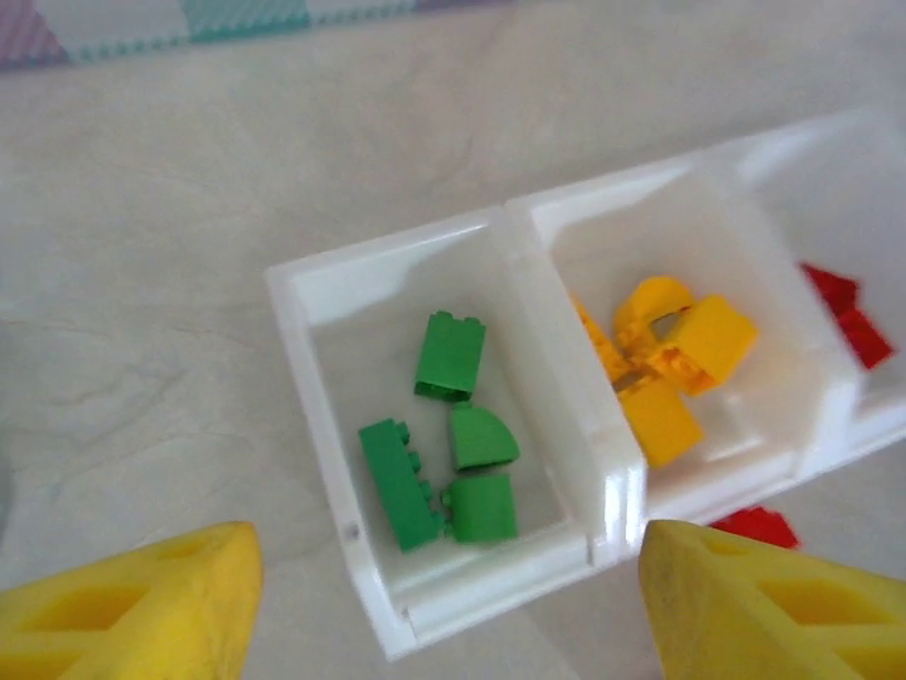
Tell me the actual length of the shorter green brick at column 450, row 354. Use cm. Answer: Maybe 4.5 cm.
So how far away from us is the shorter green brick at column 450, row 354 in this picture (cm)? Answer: It's 29.6 cm away.
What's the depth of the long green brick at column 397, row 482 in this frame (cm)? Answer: 27.2 cm from the camera.
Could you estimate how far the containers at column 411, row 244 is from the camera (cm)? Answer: I'd say 26.7 cm.
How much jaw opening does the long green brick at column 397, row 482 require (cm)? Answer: 2.1 cm or so.
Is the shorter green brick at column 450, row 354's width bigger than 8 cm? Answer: No.
